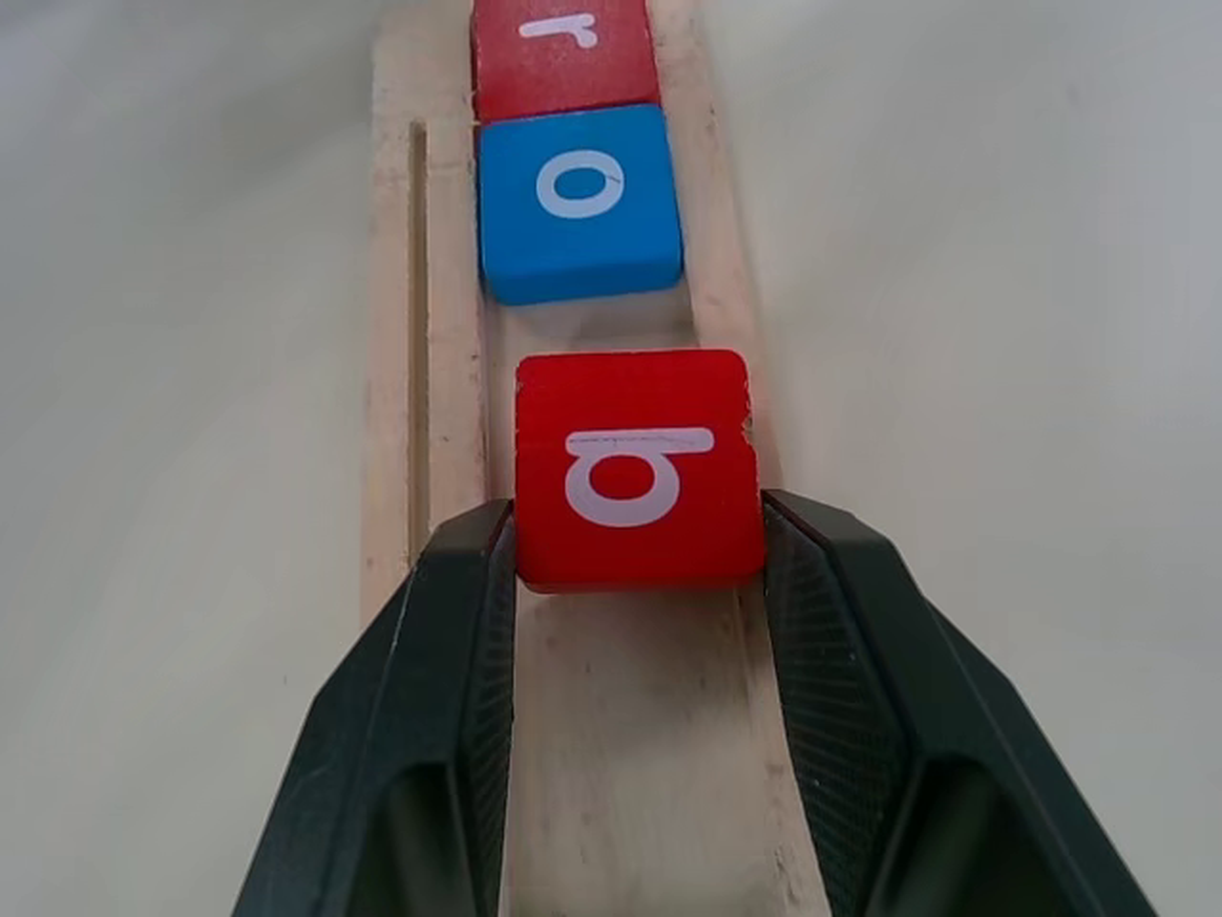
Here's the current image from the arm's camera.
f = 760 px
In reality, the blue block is 0.032m wide.
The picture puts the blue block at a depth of 0.123m.
